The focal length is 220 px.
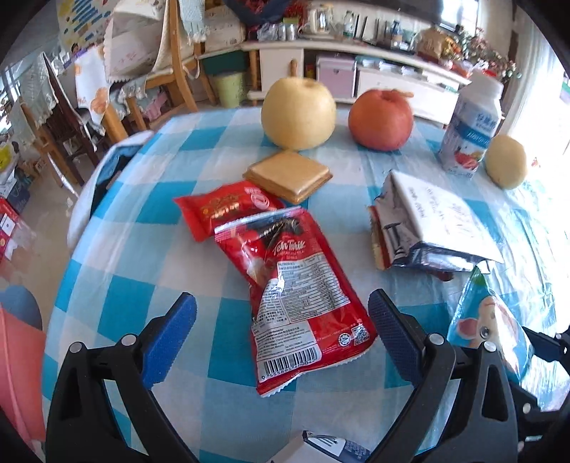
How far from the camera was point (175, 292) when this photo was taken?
14.4cm

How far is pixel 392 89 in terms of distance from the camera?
0.940 meters

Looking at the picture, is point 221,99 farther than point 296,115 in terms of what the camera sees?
Yes

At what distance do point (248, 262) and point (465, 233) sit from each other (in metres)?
0.140

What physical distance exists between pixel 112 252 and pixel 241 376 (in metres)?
0.165

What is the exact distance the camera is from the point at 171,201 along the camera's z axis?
196mm

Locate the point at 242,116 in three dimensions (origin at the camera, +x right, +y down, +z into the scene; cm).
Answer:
(-5.8, -16.9, 28.4)

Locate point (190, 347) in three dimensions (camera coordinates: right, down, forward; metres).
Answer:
(-0.060, 0.077, 0.122)

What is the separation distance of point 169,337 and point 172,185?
0.586ft

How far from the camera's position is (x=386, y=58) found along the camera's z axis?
0.853 meters

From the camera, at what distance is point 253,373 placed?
0.113 metres

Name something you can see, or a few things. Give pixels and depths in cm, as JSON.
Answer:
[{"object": "biscuit", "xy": [288, 174], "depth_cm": 18.2}, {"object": "smaller red packet", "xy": [221, 210], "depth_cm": 15.0}, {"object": "red sachet", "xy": [299, 299], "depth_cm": 12.0}, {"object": "counter", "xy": [117, 270], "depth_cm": 15.5}, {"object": "apple", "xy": [381, 117], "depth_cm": 18.4}]

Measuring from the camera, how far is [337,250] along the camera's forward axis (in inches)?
6.19

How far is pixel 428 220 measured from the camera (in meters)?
0.096

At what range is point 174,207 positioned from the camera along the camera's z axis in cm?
19.1

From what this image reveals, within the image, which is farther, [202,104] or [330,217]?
[202,104]

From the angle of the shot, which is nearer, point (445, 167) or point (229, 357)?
point (229, 357)

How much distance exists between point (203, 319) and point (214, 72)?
149.6 cm
